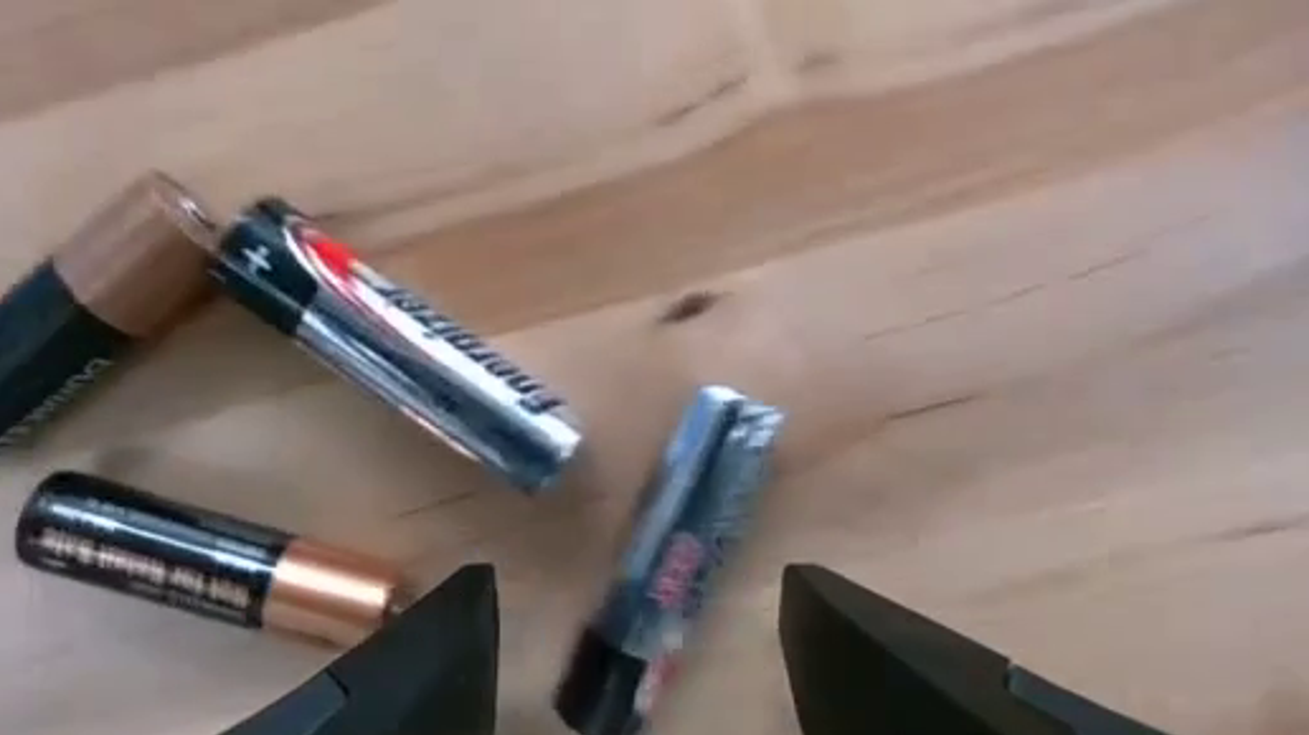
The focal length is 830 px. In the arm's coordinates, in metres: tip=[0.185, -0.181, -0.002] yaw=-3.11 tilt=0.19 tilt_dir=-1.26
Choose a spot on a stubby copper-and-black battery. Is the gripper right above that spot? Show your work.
Stubby copper-and-black battery: at (49, 323)
Spot straight below the gripper: (644, 580)
Error right in the picture ≈ -0.077 m
Error up in the picture ≈ 0.036 m
Picture right, in the arm's axes = (cos(yaw), sin(yaw)) = (cos(-3.11), sin(-3.11)) = (-1.000, -0.032)
Picture up, in the arm's axes = (-sin(yaw), cos(yaw)) = (0.032, -1.000)
Move = error right · picture right + error up · picture up = -0.077 · (-1.000, -0.032) + 0.036 · (0.032, -1.000) = (0.078, -0.034) m
Goal = tip + move = (0.185, -0.181) + (0.078, -0.034) = (0.263, -0.215) m
Distance to move = √(0.078² + (-0.034)²) = 0.085 m
Lined up (within 0.02 m)? 0.085 ≥ 0.02, so no
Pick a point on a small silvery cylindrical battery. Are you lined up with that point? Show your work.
Small silvery cylindrical battery: at (668, 558)
Spot straight below the gripper: (644, 580)
Error right in the picture ≈ 0.003 m
Error up in the picture ≈ 0.003 m
Picture right, in the arm's axes = (cos(yaw), sin(yaw)) = (cos(-3.11), sin(-3.11)) = (-1.000, -0.032)
Picture up, in the arm's axes = (-sin(yaw), cos(yaw)) = (0.032, -1.000)
Move = error right · picture right + error up · picture up = 0.003 · (-1.000, -0.032) + 0.003 · (0.032, -1.000) = (-0.003, -0.003) m
Goal = tip + move = (0.185, -0.181) + (-0.003, -0.003) = (0.182, -0.184) m
Distance to move = √((-0.003)² + (-0.003)²) = 0.004 m
Lined up (within 0.02 m)? 0.004 < 0.02, so yes
